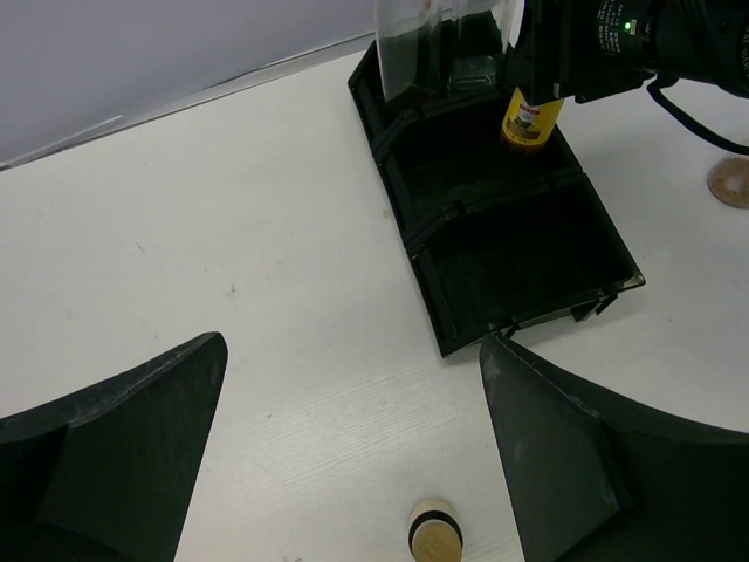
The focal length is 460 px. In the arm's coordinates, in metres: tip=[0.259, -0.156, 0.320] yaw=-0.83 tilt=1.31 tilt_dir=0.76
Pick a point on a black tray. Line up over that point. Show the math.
Black tray: at (514, 264)
Where the gripper would land: (390, 442)
Gap right in the picture ≈ 0.133 m
Gap up in the picture ≈ 0.175 m
Picture right, in the arm's axes = (cos(yaw), sin(yaw)) = (cos(-0.83), sin(-0.83)) = (0.675, -0.738)
Picture up, in the arm's axes = (-sin(yaw), cos(yaw)) = (0.738, 0.675)
Move = gap right × picture right + gap up × picture up = 0.133 × (0.675, -0.738) + 0.175 × (0.738, 0.675) = (0.219, 0.020) m
New position = tip + move = (0.259, -0.156) + (0.219, 0.020) = (0.478, -0.136) m
Length of the move = √(0.219² + 0.020²) = 0.220 m
Lined up before the move (within 0.02 m)? 0.220 ≥ 0.02, so no
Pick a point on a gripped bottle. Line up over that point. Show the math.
Gripped bottle: at (530, 121)
Where the gripper would land: (390, 442)
Gap right in the picture ≈ 0.131 m
Gap up in the picture ≈ 0.247 m
Picture right, in the arm's axes = (cos(yaw), sin(yaw)) = (cos(-0.83), sin(-0.83)) = (0.675, -0.738)
Picture up, in the arm's axes = (-sin(yaw), cos(yaw)) = (0.738, 0.675)
Move = gap right × picture right + gap up × picture up = 0.131 × (0.675, -0.738) + 0.247 × (0.738, 0.675) = (0.271, 0.070) m
New position = tip + move = (0.259, -0.156) + (0.271, 0.070) = (0.530, -0.086) m
Length of the move = √(0.271² + 0.070²) = 0.280 m
Lined up before the move (within 0.02 m)? 0.280 ≥ 0.02, so no
